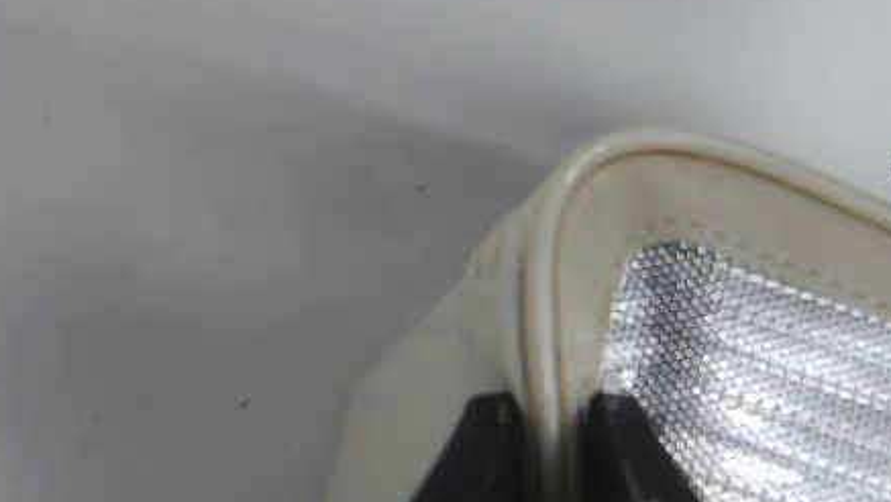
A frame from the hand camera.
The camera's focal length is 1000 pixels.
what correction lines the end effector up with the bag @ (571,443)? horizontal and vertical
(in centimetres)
0.3 centimetres right; 0.8 centimetres up
